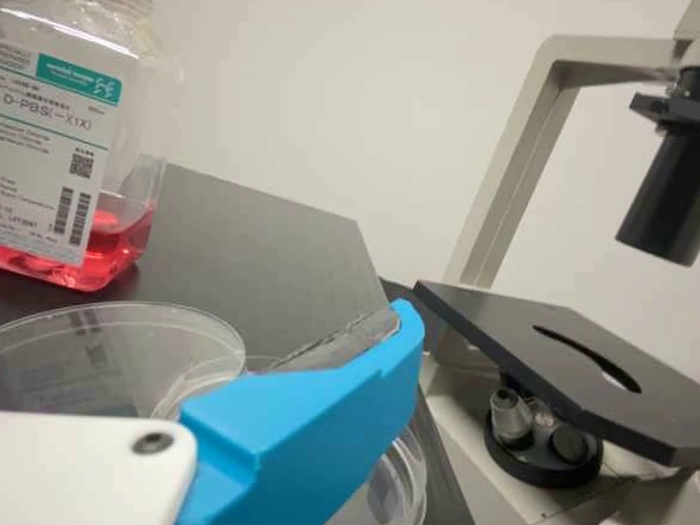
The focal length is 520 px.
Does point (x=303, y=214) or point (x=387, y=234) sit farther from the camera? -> point (x=387, y=234)
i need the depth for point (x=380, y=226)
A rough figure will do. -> 108cm
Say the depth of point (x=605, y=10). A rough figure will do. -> 92cm
